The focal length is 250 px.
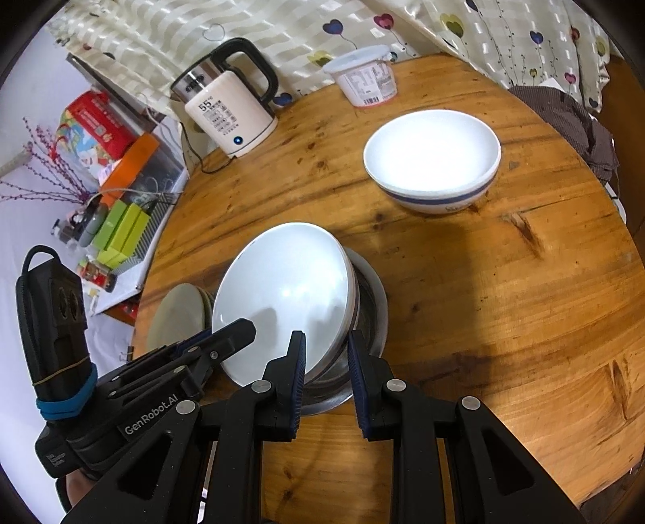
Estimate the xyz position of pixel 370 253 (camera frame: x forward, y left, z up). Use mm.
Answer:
(215, -43, 18)

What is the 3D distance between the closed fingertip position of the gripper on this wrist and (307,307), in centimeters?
5.1

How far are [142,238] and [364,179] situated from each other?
1.947 feet

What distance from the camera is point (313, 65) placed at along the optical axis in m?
0.439

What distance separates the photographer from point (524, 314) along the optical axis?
130 millimetres

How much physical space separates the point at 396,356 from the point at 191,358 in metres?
0.135

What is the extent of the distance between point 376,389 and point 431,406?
20 mm

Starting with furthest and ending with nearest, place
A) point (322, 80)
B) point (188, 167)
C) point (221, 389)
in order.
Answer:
point (188, 167)
point (322, 80)
point (221, 389)

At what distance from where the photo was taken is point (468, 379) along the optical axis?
0.438 feet

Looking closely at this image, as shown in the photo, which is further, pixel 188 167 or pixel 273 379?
pixel 188 167

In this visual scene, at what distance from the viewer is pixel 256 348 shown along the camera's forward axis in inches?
6.93

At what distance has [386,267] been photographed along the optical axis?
202mm

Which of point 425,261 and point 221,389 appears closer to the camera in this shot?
point 425,261

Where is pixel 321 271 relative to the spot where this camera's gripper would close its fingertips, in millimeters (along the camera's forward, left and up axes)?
(40, 1, 38)

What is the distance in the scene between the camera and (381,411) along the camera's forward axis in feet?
0.231

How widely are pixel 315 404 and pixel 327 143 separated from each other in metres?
0.338

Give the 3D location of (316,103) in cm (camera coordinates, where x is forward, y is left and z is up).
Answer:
(44.4, 1.2, 36.8)

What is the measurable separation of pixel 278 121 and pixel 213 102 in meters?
0.167

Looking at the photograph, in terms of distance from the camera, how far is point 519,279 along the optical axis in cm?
14.2

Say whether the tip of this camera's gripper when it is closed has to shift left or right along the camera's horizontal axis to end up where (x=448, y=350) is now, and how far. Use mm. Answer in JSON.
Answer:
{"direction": "right", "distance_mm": 86}

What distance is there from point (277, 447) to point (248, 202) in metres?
0.326

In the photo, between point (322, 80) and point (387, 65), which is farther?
point (322, 80)

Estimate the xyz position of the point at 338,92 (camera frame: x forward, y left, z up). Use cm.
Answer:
(43.0, -3.5, 39.2)

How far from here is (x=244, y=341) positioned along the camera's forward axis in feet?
0.516

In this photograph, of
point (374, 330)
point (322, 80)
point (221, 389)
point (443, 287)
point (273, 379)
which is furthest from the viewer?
point (322, 80)

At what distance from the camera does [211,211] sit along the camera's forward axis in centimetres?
41.5

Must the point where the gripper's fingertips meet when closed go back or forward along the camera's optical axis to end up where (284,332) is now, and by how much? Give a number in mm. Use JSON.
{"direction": "forward", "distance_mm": 50}
